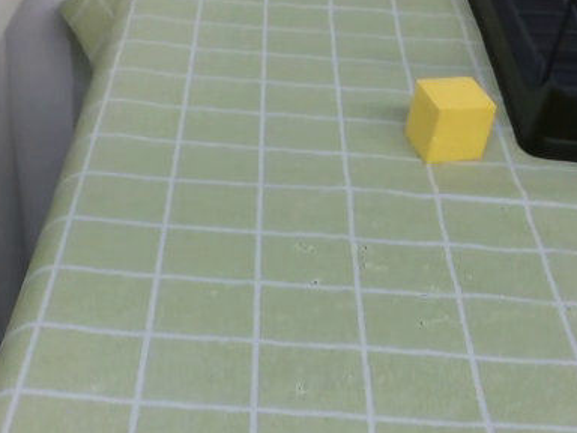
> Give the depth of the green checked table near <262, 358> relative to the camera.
15.6 inches
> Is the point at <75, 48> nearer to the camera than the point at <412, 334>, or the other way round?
the point at <412, 334>
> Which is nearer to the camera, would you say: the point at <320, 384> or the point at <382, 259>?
the point at <320, 384>
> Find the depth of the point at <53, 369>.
14.9 inches
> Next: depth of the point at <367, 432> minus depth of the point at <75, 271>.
-2.7 inches
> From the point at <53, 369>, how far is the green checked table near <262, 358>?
3.6 inches
